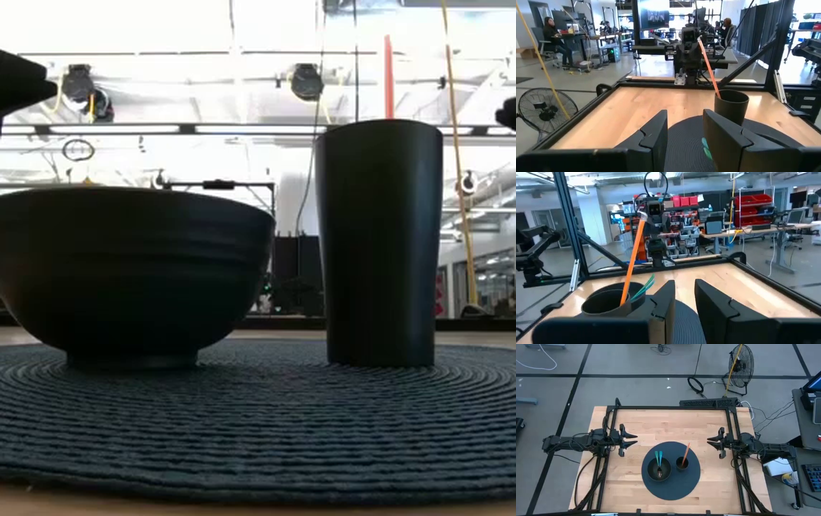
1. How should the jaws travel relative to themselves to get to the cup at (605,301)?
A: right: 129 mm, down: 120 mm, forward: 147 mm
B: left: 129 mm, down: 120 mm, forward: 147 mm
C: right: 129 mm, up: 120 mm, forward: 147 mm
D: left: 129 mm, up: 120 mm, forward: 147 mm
B
